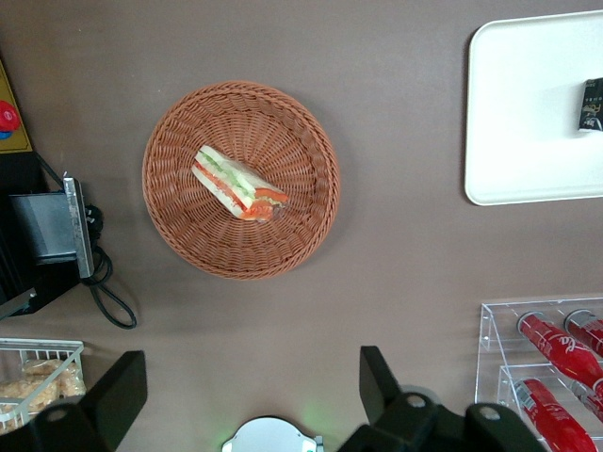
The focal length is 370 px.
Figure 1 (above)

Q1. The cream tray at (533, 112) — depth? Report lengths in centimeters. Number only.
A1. 54.9

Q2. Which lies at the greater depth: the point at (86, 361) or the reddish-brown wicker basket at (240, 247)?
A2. point at (86, 361)

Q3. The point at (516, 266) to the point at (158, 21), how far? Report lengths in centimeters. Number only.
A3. 69.1

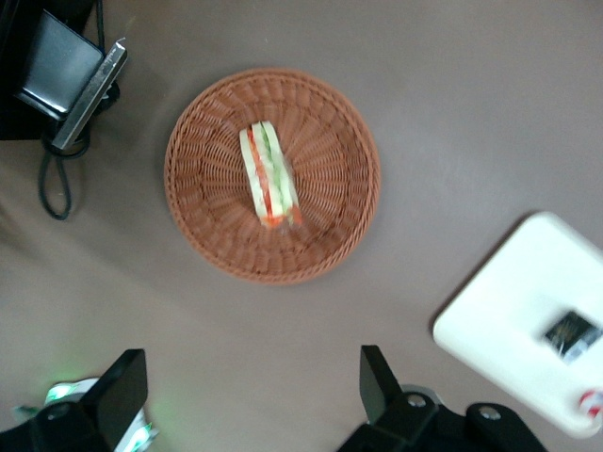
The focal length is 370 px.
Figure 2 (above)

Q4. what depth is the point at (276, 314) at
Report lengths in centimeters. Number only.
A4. 61.4

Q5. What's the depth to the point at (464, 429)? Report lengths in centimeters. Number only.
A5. 9.9

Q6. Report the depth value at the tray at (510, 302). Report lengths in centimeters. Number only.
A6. 59.5

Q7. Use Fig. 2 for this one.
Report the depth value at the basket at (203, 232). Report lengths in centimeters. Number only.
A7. 53.9

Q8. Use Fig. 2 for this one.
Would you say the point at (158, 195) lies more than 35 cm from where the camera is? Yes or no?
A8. yes

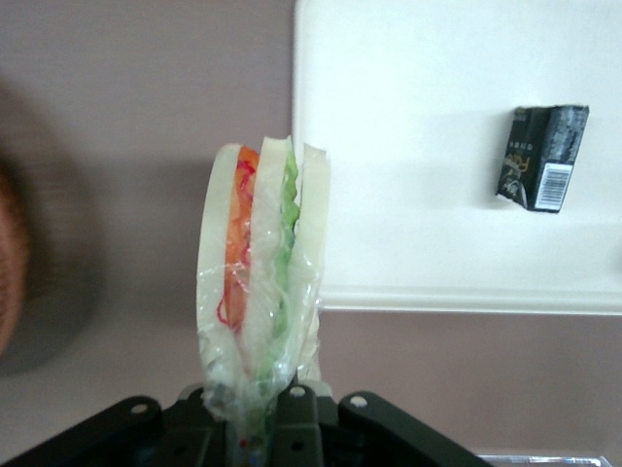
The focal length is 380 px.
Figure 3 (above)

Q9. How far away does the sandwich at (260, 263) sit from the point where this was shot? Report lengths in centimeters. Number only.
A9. 12.7

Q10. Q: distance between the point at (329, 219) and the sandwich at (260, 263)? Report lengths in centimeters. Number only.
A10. 20.1

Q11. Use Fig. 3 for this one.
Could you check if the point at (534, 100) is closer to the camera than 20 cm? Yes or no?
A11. no

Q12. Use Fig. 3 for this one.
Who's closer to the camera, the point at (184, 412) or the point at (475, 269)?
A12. point at (184, 412)

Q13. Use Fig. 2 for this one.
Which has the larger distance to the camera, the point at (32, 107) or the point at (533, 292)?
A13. point at (533, 292)

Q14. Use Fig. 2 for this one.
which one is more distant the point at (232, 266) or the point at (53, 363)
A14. point at (53, 363)

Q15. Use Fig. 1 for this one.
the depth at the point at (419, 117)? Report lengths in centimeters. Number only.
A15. 55.8

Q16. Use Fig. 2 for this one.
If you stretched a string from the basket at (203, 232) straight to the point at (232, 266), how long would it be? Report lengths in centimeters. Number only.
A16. 6.6

